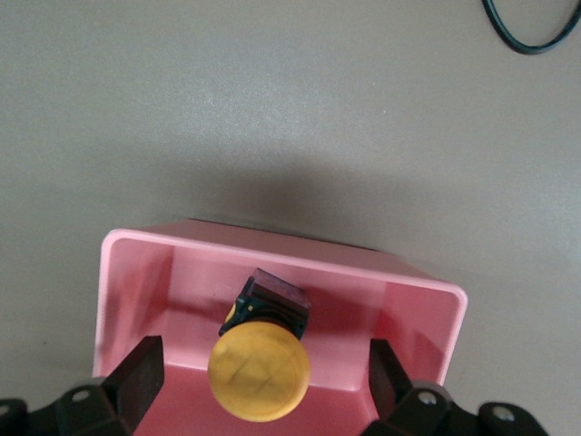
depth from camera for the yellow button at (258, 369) The camera is 12.9 cm from the yellow button at (258, 369).
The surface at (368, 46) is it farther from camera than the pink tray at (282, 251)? Yes
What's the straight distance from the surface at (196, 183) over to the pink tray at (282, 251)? Around 7.6 cm.
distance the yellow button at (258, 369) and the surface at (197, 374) Around 10.2 cm.
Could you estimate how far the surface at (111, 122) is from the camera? I'd say 18.9 cm.
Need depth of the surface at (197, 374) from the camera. Estimated at 21.1 cm.
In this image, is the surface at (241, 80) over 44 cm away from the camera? No
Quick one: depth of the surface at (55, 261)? Its depth is about 20.1 cm.
